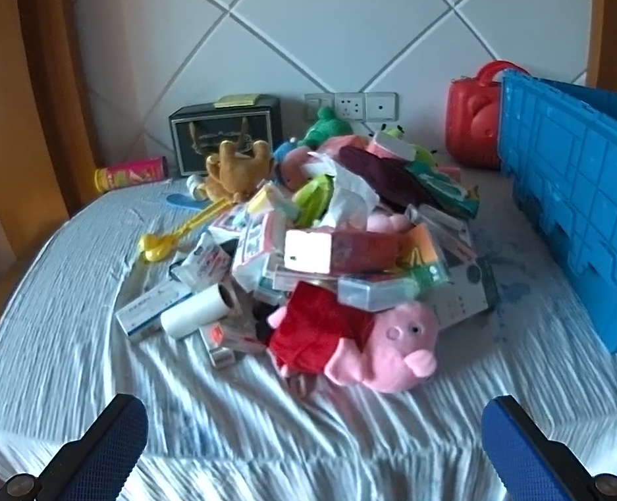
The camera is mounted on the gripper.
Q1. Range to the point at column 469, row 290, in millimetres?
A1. 539 mm.

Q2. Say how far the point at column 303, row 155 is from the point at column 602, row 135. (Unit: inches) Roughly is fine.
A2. 23 in.

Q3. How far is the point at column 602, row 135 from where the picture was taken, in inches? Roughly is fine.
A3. 16 in.

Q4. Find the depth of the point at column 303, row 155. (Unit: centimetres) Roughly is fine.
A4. 84 cm.

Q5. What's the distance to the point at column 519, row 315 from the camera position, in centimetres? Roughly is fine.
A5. 55 cm.

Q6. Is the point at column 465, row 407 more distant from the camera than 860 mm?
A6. No.

